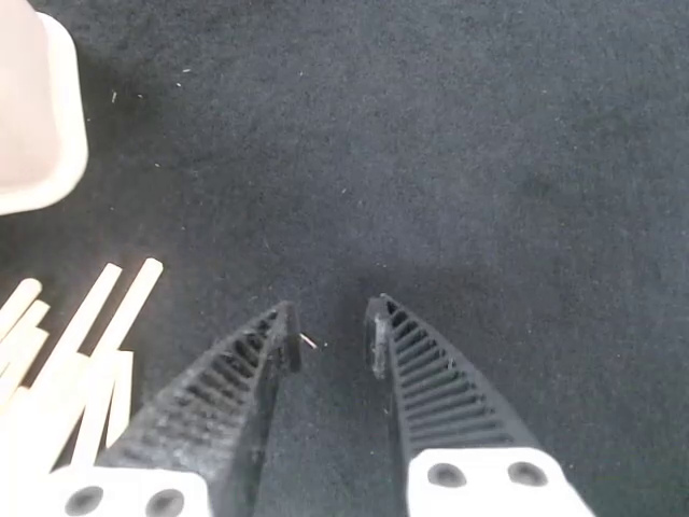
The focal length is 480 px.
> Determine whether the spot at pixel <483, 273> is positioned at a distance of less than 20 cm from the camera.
Yes
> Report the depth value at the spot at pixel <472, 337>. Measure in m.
Close to 0.155 m.
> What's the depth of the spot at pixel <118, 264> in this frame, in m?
Close to 0.157 m.
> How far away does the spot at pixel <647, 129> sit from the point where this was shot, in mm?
Maybe 173 mm.
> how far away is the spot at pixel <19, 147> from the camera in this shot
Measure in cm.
Depth: 14.3 cm.
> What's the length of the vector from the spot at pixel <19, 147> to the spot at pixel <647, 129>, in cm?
About 20.5 cm.
